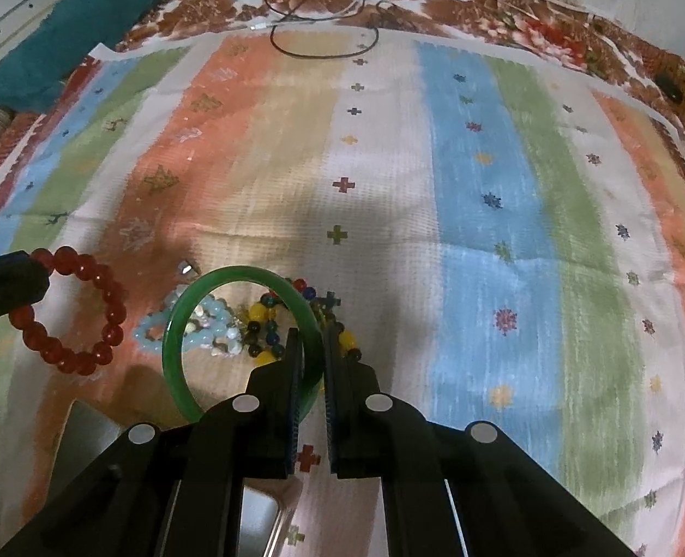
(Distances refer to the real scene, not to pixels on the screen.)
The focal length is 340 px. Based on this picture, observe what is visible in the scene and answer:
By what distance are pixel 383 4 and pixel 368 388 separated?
0.69 meters

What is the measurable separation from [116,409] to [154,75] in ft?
1.62

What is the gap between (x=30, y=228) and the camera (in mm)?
276

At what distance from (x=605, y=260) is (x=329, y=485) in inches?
12.68

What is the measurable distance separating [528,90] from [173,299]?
53.1 centimetres

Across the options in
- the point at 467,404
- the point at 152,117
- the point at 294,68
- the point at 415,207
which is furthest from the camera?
the point at 294,68

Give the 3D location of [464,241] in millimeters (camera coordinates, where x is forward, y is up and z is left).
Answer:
(267, 29, -102)

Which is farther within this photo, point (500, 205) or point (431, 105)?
point (431, 105)

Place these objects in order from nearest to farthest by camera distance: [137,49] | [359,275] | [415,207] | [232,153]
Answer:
[359,275] < [415,207] < [232,153] < [137,49]

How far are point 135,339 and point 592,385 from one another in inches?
14.75

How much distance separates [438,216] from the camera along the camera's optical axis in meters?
0.28

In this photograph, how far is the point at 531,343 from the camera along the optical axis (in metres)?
0.23

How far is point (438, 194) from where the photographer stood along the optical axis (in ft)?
0.96

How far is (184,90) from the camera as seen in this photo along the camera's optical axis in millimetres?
373

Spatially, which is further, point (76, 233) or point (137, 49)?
point (137, 49)

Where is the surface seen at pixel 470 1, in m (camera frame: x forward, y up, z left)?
(0.490, 0.575, -0.289)

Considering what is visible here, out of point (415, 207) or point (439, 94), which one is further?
point (439, 94)

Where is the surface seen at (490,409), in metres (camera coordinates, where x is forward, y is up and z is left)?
(0.211, -0.094, -0.107)

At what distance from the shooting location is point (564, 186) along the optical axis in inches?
11.95

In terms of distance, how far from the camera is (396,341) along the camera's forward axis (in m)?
0.23

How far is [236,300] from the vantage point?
0.824ft

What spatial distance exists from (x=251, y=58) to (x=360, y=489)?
52.9cm

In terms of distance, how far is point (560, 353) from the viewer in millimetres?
227
